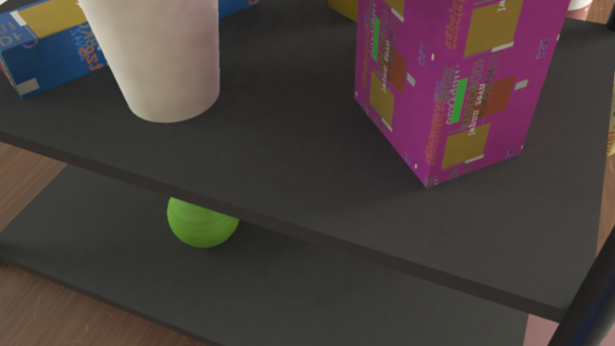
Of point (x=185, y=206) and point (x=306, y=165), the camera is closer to point (x=306, y=165).
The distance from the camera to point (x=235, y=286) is 0.50 meters.
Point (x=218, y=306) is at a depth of 0.48 meters.
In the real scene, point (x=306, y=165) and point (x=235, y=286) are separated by 0.20 meters, point to point.
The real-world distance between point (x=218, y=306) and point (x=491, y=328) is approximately 0.22 meters.
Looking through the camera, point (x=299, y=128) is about 0.36 meters away.
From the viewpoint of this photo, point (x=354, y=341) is 0.46 meters away.
